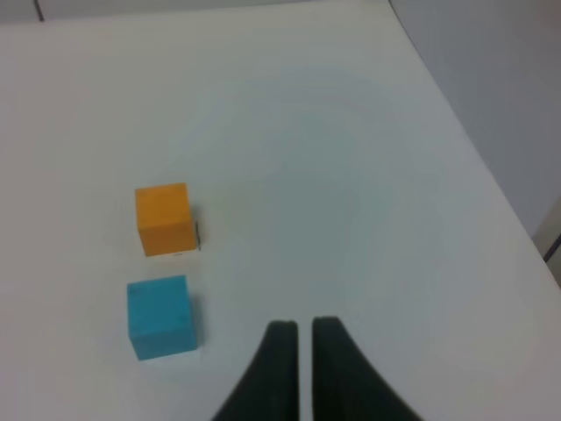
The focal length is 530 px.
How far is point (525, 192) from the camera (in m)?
0.464
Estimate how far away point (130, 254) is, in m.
0.439
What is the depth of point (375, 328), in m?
0.404
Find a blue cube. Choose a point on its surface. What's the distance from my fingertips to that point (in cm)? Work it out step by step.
Where the fingertips would meet: pixel (293, 344), depth: about 12.0 cm
Blue cube: pixel (160, 322), depth: about 35.9 cm
Forward = object depth - fingertip depth = 35.9 - 12.0 = 23.9 cm
Right of the fingertips: about -8.4 cm
Down from the fingertips: about 4.4 cm
Straight-line distance = sqrt(forward^2 + right^2 + down^2) = sqrt(23.9^2 + (-8.4)^2 + 4.4^2) = 25.7 cm
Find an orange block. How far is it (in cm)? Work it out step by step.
Pixel: (164, 224)
Edges: (158, 186), (169, 253)
Span in pixels = sqrt((169 - 158)^2 + (253 - 186)^2) = 68 px
True span: about 5.5 cm
Distance = focal length * true span / span in pixels = 530 * 5.5 / 68 = 42.9 cm
